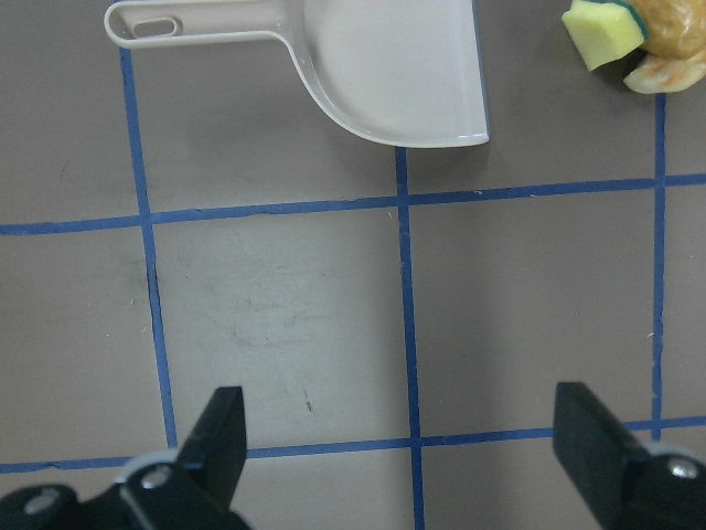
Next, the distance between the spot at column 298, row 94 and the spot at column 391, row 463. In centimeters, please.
Best guess: 36.2 centimetres.
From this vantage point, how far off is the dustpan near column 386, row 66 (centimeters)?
Around 45.3 centimetres.
